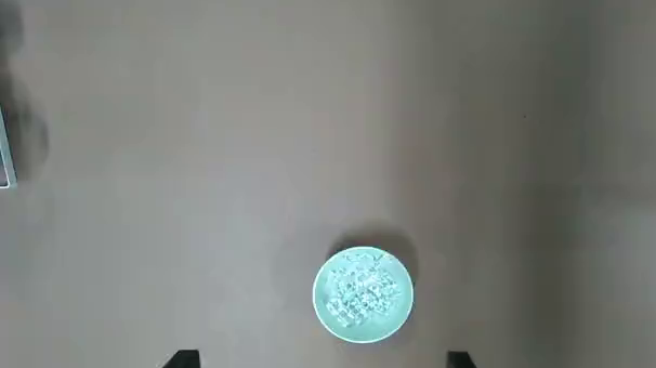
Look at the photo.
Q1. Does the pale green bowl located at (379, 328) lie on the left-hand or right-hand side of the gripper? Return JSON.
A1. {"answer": "right"}

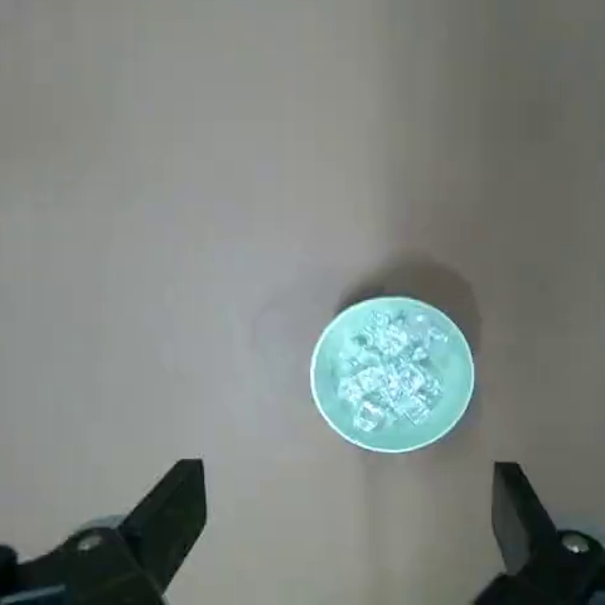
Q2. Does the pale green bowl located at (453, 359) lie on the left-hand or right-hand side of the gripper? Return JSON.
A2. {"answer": "right"}

